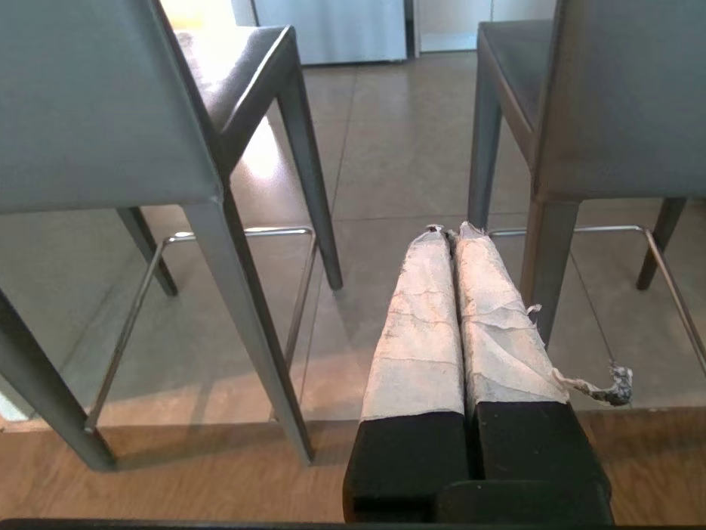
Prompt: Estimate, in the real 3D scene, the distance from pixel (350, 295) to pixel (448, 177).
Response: 545mm.

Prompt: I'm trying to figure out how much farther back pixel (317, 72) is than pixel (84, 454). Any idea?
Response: 1301mm.

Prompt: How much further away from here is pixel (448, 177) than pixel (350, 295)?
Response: 320mm.

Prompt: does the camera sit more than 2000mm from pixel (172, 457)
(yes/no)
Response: No.

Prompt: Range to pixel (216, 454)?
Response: 875mm.

